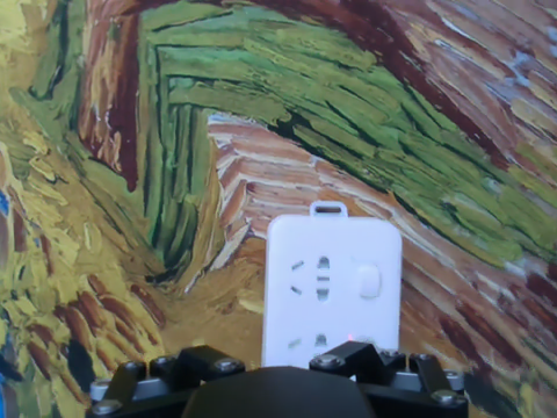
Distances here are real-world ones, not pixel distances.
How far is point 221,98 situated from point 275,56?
4.0cm

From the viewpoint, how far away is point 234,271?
0.30 metres

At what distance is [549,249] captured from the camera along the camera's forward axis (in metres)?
0.32

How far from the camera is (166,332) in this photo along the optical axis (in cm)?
30.1

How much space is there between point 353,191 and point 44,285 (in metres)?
0.18

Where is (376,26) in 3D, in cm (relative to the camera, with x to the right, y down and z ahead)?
(5.7, -10.6, 30.4)

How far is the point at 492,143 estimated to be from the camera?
1.030 feet

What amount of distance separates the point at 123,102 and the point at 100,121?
0.02m

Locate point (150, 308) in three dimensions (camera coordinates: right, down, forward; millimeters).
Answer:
(-73, 56, 299)

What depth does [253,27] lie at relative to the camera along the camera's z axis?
0.978 ft

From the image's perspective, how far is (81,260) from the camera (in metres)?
0.29

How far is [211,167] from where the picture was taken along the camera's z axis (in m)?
0.30

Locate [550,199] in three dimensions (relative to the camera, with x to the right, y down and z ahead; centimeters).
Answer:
(16.6, -0.6, 31.9)

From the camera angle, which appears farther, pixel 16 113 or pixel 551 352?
pixel 551 352

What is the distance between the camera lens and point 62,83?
29.0 centimetres

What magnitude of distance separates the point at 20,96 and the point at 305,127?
158 mm

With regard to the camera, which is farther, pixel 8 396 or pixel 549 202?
pixel 549 202

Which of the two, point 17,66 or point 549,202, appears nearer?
point 17,66

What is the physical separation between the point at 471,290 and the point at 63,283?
23.8 centimetres

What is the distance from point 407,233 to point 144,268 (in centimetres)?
15.5

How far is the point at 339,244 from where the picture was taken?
27.8 centimetres
